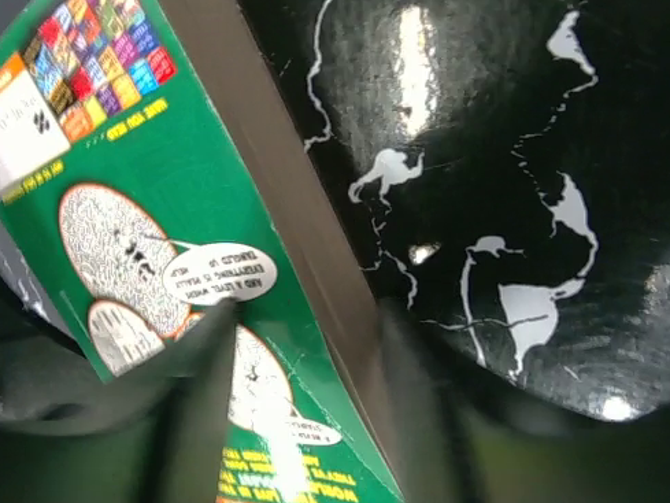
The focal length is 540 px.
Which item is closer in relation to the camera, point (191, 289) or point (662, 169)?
point (662, 169)

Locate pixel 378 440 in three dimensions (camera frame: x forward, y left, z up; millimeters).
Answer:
(143, -11, -50)

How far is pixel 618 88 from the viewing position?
0.328 ft

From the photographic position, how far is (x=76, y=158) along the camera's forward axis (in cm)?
15.2

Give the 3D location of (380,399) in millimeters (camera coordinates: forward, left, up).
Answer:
(145, -12, -40)

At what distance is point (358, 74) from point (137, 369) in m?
0.079

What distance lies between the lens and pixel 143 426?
70 millimetres

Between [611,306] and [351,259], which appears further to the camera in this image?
[351,259]

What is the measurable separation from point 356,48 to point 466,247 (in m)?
0.053

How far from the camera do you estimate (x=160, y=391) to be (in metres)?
0.084

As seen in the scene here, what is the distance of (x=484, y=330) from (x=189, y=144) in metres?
0.088

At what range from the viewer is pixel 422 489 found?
9.8cm

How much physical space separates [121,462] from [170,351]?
1.62 inches

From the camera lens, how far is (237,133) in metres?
0.121

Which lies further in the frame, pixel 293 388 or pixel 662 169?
pixel 293 388

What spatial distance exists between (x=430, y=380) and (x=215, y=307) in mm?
65

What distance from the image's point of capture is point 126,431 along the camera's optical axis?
0.211 ft

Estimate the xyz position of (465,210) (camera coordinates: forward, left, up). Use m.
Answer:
(0.127, -0.030, 0.010)

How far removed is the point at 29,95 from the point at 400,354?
0.125 meters

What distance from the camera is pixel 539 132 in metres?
0.110

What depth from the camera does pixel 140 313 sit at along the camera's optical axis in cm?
17.5

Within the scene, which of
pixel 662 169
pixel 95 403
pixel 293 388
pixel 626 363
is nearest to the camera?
pixel 95 403

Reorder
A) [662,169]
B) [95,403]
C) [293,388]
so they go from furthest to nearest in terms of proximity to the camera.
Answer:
1. [293,388]
2. [662,169]
3. [95,403]
